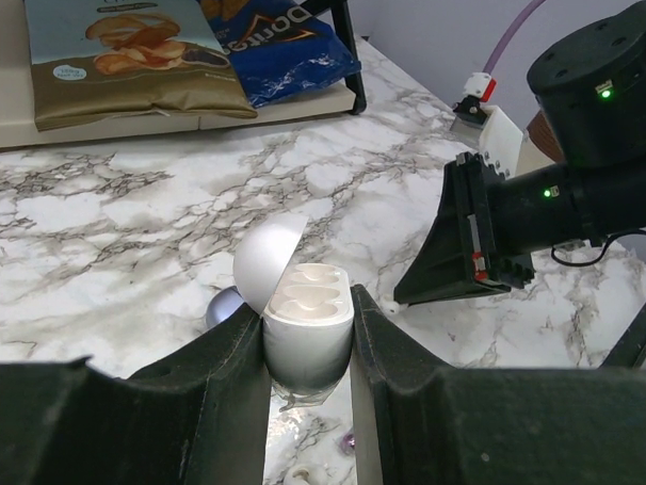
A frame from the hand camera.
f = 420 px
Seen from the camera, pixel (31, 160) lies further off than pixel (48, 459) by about 32 centimeters.
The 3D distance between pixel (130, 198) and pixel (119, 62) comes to 15 centimeters.
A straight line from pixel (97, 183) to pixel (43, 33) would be 19 centimeters long.
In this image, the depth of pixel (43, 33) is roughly 42 centimeters.
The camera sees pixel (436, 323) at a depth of 38 centimeters.
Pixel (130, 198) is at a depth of 36 centimeters.
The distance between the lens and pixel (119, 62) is 41 centimeters.
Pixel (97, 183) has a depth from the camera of 36 centimeters.
